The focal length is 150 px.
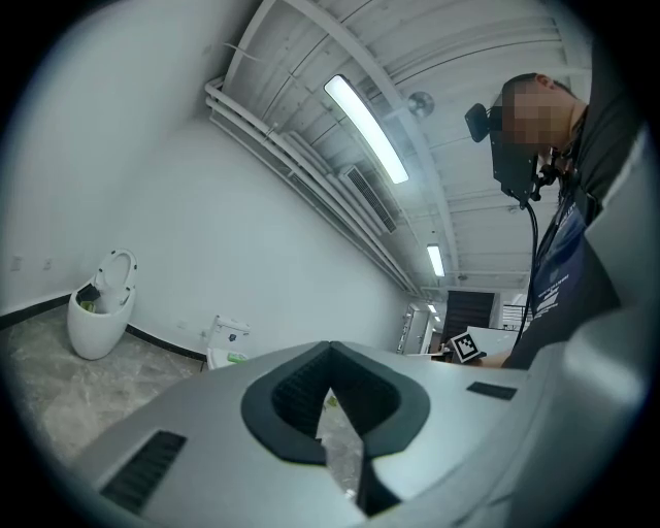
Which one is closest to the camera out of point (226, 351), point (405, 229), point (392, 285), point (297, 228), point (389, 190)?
point (226, 351)

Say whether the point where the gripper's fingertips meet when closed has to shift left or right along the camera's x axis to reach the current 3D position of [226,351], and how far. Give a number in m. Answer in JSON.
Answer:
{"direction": "left", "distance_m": 1.306}

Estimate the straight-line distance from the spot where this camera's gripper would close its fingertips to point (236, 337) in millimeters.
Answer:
2218

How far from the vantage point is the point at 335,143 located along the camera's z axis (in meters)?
2.151

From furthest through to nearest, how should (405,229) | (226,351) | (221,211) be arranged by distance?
(405,229), (221,211), (226,351)

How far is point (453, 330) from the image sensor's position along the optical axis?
5246 mm

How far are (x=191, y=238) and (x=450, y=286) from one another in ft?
22.951

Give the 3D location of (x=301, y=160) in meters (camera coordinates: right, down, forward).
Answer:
(-0.459, -1.603, 2.132)

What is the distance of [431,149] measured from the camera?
168.2 cm

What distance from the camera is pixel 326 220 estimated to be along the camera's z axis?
3361 millimetres

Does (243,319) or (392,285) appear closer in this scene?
(243,319)

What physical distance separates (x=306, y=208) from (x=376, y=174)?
1.477 meters

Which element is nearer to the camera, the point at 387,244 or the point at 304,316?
the point at 304,316

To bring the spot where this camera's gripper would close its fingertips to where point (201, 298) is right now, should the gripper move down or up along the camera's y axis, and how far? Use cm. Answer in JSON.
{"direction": "down", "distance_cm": 43.9}

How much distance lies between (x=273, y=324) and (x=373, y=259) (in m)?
3.135

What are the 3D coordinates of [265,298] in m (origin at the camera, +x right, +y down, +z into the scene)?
(-1.092, 0.585, 2.438)

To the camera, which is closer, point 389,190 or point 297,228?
point 389,190

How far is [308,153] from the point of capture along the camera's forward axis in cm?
227.1

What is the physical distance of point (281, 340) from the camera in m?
2.586

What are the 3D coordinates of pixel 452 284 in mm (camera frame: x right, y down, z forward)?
(4322, 740, 4720)

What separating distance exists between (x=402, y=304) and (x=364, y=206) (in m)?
4.936

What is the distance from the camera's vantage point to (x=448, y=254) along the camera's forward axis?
351.4 cm

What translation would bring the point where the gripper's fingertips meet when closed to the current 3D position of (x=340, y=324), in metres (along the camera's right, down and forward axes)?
(0.226, 1.441, 3.541)

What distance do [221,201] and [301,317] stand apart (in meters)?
2.441

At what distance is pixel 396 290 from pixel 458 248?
2.966 metres

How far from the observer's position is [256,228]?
2341 millimetres

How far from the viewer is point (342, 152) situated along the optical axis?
2.244 metres
